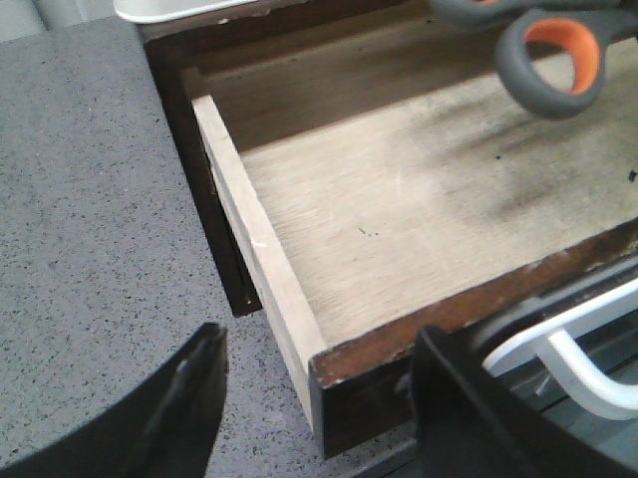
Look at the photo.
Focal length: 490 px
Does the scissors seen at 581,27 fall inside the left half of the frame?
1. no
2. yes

1

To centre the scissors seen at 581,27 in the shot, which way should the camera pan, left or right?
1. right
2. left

1

